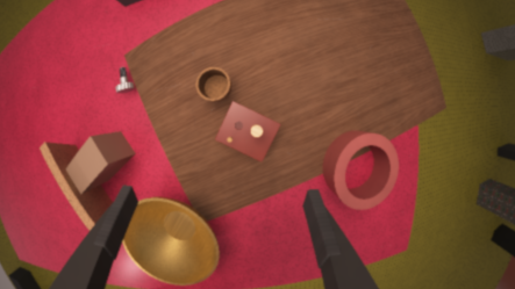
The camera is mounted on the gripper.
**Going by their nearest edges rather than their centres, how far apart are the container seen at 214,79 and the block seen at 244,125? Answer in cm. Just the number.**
1.0

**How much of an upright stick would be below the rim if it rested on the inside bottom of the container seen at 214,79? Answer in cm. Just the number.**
3.3

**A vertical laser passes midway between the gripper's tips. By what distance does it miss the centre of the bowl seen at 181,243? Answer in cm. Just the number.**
16.3

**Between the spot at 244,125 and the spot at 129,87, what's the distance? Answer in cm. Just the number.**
17.9

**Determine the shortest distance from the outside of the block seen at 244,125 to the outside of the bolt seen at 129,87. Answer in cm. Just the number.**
14.8

